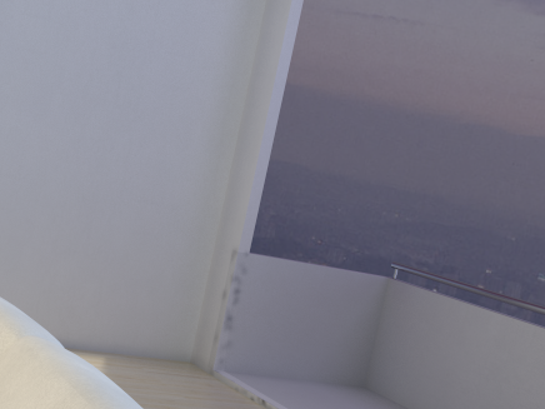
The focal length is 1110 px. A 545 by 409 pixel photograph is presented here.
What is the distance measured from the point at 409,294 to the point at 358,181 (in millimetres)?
3063

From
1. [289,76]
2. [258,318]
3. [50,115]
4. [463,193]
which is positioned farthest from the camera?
[289,76]

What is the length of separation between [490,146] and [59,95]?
4428 millimetres

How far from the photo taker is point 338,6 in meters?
10.1

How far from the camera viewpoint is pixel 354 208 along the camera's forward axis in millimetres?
9981

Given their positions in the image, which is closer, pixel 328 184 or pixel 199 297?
pixel 199 297

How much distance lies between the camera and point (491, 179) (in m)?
9.56

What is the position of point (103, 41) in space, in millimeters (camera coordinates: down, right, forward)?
(-929, -974, 6483)

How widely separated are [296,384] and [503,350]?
4.41ft

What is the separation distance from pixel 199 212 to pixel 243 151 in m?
0.46

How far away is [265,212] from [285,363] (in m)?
3.47

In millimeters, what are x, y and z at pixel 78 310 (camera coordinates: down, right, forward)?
(635, -1162, 6603)

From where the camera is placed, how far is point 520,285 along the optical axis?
9.41m

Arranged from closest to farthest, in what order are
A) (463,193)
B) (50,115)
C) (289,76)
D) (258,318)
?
(50,115), (258,318), (463,193), (289,76)

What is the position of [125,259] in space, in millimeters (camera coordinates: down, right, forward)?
(334, -888, 6706)

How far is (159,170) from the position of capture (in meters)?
6.74

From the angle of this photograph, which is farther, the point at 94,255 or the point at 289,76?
the point at 289,76

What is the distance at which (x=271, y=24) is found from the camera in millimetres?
6817

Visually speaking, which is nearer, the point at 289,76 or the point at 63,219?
the point at 63,219

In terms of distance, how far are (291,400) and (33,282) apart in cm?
166

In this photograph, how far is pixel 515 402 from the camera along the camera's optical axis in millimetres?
6005

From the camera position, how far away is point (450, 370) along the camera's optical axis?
653 cm

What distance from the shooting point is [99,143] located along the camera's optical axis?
21.5ft
